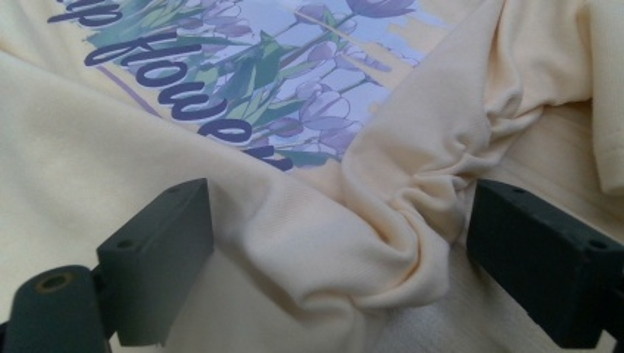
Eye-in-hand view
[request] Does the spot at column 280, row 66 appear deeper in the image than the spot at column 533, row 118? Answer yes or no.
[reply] yes
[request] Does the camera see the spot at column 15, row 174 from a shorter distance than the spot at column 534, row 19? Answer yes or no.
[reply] yes
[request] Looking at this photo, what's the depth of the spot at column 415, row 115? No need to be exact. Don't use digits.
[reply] one hundred eight millimetres
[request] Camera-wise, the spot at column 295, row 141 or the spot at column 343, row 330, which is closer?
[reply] the spot at column 343, row 330
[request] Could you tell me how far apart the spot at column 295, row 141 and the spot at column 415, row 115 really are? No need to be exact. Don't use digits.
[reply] forty-four millimetres
